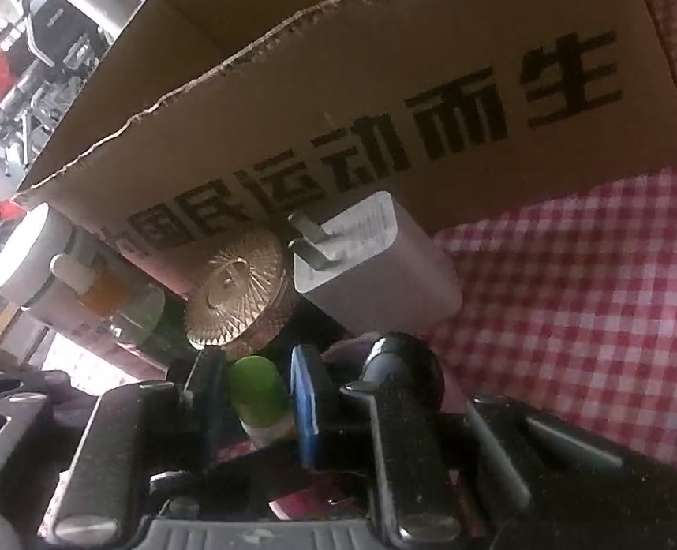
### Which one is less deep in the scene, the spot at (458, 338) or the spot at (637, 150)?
spot at (637, 150)

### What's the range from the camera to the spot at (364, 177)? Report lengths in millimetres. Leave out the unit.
214

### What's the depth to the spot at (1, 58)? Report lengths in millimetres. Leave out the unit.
1572

